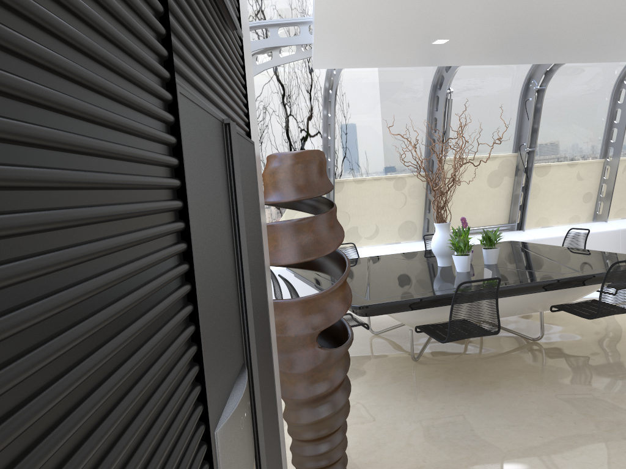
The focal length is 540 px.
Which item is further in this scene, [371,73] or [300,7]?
[371,73]

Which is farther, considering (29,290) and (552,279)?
(552,279)

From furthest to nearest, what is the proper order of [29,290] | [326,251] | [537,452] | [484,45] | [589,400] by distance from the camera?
[484,45] → [589,400] → [537,452] → [326,251] → [29,290]

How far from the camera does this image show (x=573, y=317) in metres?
5.96

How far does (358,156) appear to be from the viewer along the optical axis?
24.7 ft

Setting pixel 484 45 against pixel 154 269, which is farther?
pixel 484 45

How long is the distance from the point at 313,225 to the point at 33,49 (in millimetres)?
2314

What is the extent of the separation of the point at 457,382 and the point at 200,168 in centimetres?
388

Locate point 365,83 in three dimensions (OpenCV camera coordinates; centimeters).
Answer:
(69, -198, 714)

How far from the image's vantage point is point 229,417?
0.93 meters

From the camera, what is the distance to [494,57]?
5906 mm

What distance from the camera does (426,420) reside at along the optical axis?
12.1 feet

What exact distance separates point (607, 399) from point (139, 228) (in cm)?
407

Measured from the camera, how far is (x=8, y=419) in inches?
12.9

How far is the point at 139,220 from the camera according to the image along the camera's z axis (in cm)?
61

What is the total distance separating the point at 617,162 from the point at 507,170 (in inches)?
70.6

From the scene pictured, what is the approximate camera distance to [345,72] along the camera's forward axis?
6919 mm

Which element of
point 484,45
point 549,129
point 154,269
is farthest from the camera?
point 549,129

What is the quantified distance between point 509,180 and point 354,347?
14.0ft

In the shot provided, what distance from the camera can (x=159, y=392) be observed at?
0.62 metres

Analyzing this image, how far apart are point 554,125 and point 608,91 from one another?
3.24 ft

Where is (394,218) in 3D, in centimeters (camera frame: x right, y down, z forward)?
(120, -23, 796)

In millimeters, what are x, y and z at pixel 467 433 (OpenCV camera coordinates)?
(987, 1271, 3452)
